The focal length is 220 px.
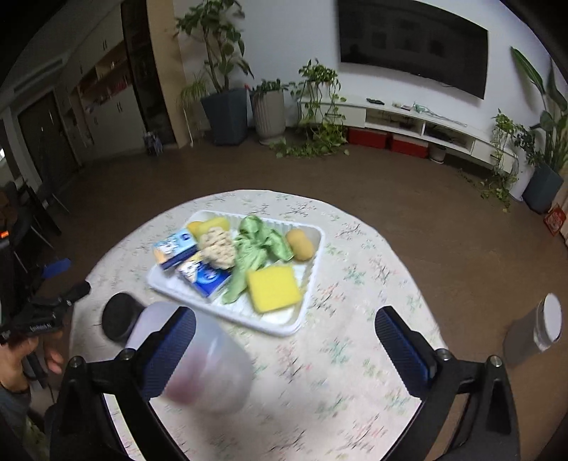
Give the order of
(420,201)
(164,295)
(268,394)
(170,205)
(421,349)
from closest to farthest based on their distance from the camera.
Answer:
(421,349), (268,394), (164,295), (420,201), (170,205)

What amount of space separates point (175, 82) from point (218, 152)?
1.085 metres

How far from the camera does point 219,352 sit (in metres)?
0.165

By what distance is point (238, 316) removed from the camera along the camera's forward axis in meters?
0.279

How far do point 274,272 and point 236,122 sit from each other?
1880 millimetres

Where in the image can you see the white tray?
[284,326]

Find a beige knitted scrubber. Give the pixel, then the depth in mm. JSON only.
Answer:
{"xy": [216, 248], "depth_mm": 303}

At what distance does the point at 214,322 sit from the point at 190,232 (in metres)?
0.247

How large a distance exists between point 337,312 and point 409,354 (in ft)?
0.791

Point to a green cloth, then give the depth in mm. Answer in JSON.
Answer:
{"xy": [258, 244], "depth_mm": 342}

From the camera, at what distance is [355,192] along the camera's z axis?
125.3cm

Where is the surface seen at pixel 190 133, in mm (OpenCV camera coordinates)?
(-1050, -1252, 2021)

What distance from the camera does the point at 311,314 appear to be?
0.304 meters

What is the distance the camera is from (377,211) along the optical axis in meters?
1.132

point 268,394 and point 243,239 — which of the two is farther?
point 243,239

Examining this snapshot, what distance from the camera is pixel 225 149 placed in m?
1.845

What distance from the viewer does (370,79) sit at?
1.340 meters

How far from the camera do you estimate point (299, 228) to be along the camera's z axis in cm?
38.7

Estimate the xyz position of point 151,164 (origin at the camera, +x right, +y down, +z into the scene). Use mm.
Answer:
(-1456, -901, 1941)

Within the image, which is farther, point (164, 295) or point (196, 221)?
point (196, 221)
